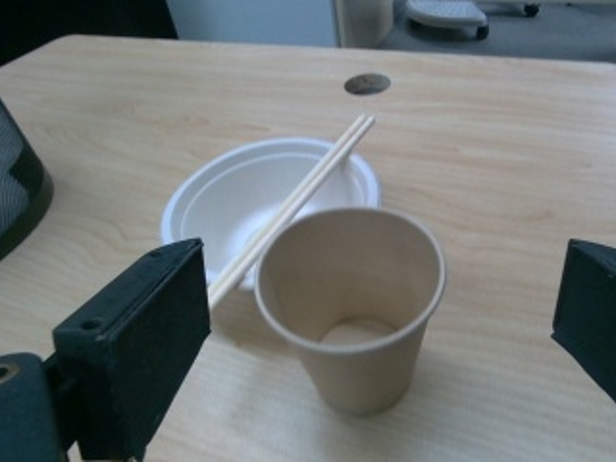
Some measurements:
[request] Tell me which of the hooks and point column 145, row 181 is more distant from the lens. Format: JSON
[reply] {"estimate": null}
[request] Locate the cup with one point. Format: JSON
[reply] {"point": [355, 310]}
